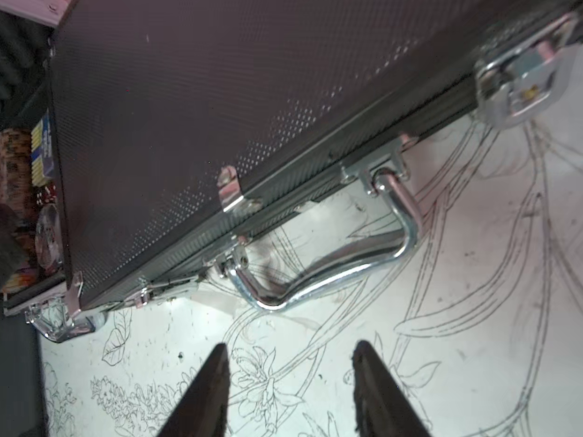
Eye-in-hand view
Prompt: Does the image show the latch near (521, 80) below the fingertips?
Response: no

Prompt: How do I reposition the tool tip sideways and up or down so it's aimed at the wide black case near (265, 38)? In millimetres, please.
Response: left 11 mm, up 80 mm

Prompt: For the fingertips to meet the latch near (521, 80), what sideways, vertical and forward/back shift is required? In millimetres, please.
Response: right 69 mm, up 71 mm, forward 36 mm

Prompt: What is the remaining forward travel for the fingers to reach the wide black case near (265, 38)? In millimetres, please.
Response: 72 mm

